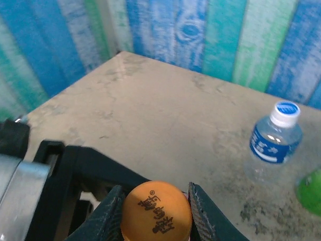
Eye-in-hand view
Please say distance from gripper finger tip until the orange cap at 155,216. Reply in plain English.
Looks like 1.2 cm.
